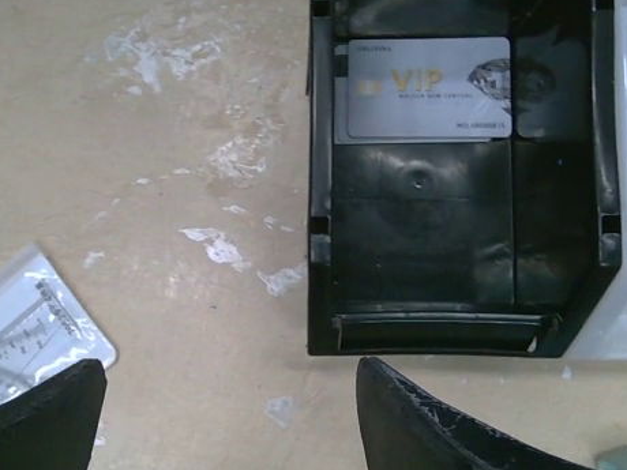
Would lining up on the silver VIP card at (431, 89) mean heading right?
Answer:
yes
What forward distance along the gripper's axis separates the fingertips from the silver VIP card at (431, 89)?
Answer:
The silver VIP card at (431, 89): 18.3 cm.
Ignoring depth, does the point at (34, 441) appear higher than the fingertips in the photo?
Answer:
No.
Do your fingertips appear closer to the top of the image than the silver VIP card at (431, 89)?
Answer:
No.
